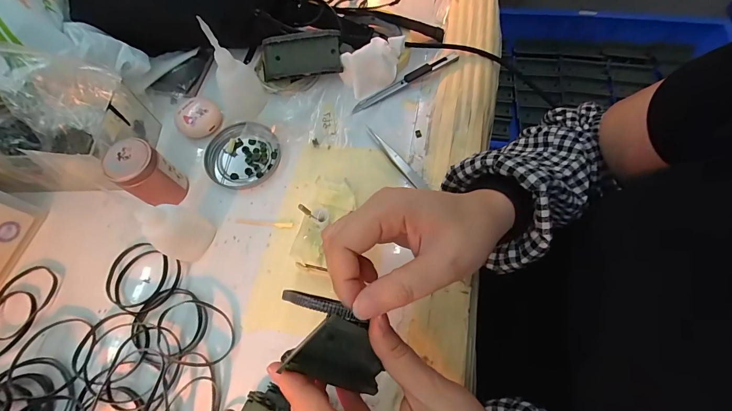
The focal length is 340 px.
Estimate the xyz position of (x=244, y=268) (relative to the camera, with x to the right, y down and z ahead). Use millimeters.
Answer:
(-115, 60, 318)

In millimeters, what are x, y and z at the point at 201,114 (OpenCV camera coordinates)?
(-178, -98, 363)

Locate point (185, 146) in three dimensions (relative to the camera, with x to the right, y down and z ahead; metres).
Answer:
(-0.202, -0.066, 0.374)

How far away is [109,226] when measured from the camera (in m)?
0.34

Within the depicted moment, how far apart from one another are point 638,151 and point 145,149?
42.0cm

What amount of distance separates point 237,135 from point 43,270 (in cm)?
22.7

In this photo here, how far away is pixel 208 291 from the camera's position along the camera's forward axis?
311mm

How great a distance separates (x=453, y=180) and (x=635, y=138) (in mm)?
152

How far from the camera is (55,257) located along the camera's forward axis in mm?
332

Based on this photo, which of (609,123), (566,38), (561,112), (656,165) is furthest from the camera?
(566,38)

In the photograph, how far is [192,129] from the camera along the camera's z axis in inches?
14.29

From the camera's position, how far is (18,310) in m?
0.31

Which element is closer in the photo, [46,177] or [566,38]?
[46,177]

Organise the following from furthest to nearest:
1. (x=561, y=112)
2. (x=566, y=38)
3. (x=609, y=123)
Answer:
(x=566, y=38)
(x=561, y=112)
(x=609, y=123)

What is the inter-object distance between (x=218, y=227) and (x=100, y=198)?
13.6cm

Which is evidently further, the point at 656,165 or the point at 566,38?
the point at 566,38

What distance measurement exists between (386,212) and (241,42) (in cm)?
33.4

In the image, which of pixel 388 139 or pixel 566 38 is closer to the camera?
pixel 388 139

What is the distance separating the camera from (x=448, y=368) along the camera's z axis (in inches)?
10.80

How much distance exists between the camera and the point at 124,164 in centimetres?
29.5

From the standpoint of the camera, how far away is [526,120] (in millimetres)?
693

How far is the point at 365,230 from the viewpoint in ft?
0.64

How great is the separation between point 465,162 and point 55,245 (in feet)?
1.32
